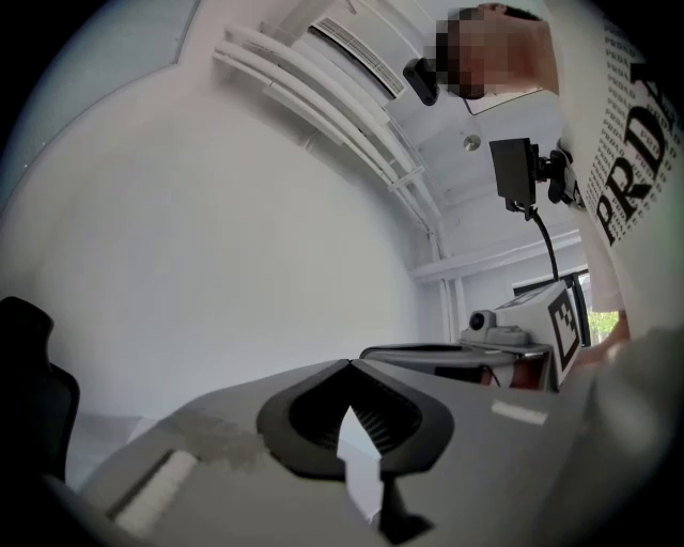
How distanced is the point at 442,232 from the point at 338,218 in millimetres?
1544

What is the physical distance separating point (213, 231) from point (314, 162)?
1.090 meters

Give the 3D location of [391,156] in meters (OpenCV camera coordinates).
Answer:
(0.513, -1.270, 1.463)

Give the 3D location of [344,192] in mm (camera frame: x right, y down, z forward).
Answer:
(9, -799, 1471)

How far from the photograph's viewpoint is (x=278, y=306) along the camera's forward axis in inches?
32.74

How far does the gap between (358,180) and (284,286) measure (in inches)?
59.75

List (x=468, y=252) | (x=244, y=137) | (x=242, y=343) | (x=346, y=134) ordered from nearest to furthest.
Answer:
(x=242, y=343), (x=244, y=137), (x=346, y=134), (x=468, y=252)

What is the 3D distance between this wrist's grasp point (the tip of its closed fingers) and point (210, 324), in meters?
0.797

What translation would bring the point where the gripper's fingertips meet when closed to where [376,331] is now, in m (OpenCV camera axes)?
(0.272, 0.434, 1.202)

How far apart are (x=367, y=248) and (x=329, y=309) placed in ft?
2.347

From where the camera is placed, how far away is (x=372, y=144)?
1.302 metres

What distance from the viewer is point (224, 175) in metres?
0.747

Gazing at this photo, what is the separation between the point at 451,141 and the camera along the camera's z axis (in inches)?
57.57

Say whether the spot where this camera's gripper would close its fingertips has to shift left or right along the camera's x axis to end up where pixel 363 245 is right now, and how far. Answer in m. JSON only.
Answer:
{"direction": "right", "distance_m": 0.178}

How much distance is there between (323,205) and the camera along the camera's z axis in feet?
4.062

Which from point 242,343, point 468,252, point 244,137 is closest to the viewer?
point 242,343

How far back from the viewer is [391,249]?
5.919 ft

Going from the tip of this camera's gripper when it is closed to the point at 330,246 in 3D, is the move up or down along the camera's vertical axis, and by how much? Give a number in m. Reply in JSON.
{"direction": "up", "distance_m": 0.266}

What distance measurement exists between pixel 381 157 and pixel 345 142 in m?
0.381

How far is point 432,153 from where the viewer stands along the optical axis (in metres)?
1.683

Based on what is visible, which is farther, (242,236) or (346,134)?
(346,134)

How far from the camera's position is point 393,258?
1788 millimetres

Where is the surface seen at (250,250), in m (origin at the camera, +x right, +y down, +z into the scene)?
(-0.503, -0.130, 0.795)

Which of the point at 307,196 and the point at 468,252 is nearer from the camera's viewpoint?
the point at 307,196

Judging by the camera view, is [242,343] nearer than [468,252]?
Yes

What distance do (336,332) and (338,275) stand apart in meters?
0.409

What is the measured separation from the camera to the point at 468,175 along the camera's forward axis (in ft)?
5.880
